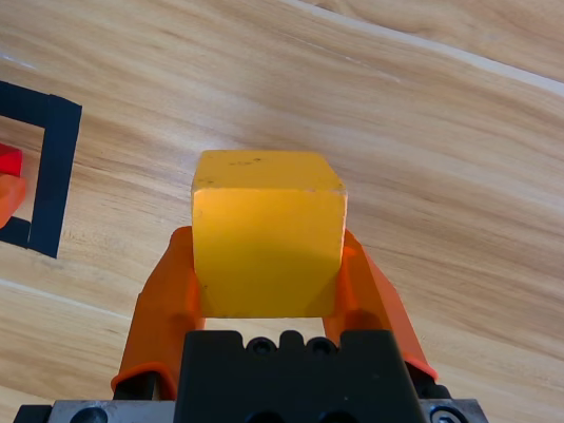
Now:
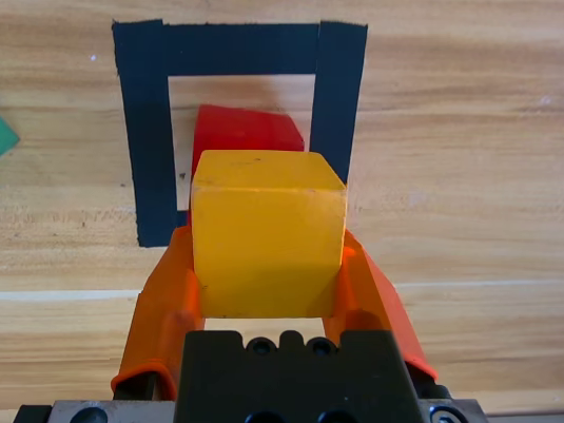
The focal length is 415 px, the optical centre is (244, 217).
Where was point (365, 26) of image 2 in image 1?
[80, 106]
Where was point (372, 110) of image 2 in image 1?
[84, 165]
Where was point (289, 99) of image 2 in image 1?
[25, 140]
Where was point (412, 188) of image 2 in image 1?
[113, 233]
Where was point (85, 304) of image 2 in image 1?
out of view
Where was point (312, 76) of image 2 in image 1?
[43, 129]
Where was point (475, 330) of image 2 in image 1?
hidden
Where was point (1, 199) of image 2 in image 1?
out of view
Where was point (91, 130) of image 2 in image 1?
out of view
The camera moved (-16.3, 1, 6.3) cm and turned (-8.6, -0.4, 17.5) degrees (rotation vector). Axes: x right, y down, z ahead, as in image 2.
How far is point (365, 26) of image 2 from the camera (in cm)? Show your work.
Same point in image 1: (80, 106)
Lens distortion: small
Corrected for the turn = (80, 106) rotated by (8.6, 0.4, -17.5) degrees = (40, 95)
Parallax in x = 40 - 365 = -325 px
Pixels from centre = 40 - 244 = -204 px
Depth = (focal length · move right - pixels from centre · move ahead) / parallax = (415 · (-16.3) - (-204) · 6.3) / (-325) = (-6764.5 - (-1285.2)) / (-325) = -5479.3 / (-325) = 16.9 cm
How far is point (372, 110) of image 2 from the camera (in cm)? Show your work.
Same point in image 1: (84, 165)
Lens distortion: small
Corrected for the turn = (84, 165) rotated by (8.6, 0.4, -17.5) degrees = (66, 153)
Parallax in x = 66 - 372 = -306 px
Pixels from centre = 66 - 244 = -178 px
Depth = (focal length · move right - pixels from centre · move ahead) / parallax = (415 · (-16.3) - (-178) · 6.3) / (-306) = (-6764.5 - (-1121.4)) / (-306) = -5643.1 / (-306) = 18.4 cm
